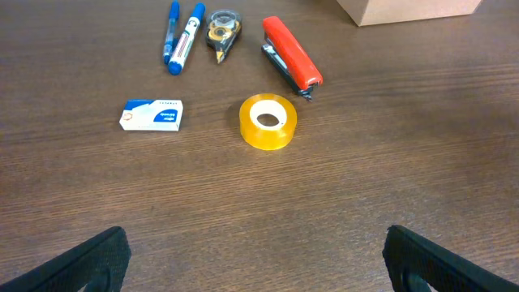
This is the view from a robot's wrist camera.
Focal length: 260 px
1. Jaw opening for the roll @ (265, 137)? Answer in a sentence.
Edge to edge, the roll @ (265, 137) spans 5.1 cm.
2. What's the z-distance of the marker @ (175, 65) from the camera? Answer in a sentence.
The camera sees the marker @ (175, 65) at a depth of 28.8 cm.
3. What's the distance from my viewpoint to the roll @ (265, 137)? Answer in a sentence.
Looking through the camera, the roll @ (265, 137) is about 23.5 cm away.
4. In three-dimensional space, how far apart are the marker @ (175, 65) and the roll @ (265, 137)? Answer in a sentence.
The roll @ (265, 137) lies at a distance from the marker @ (175, 65) of about 13.7 cm.
